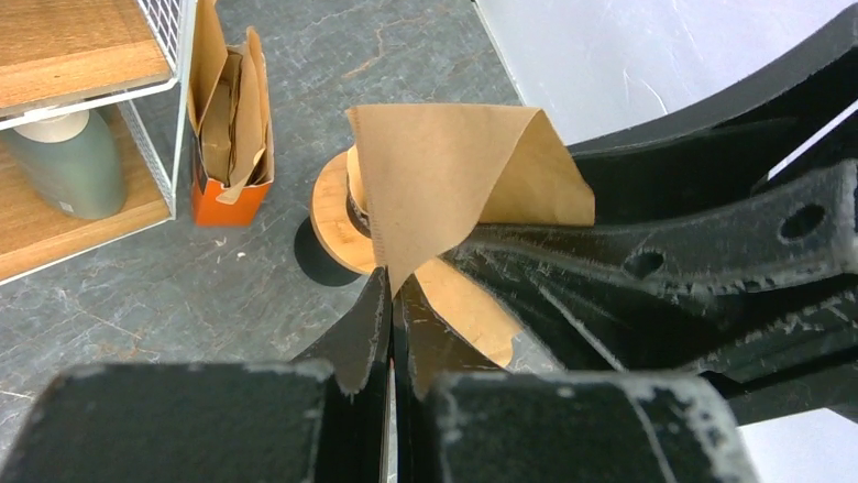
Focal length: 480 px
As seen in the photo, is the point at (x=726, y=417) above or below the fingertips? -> below
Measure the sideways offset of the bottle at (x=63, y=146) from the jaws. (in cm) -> 23.4 left
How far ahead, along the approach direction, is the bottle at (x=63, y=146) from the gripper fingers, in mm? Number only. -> 171
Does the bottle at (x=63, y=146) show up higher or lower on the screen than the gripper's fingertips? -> higher
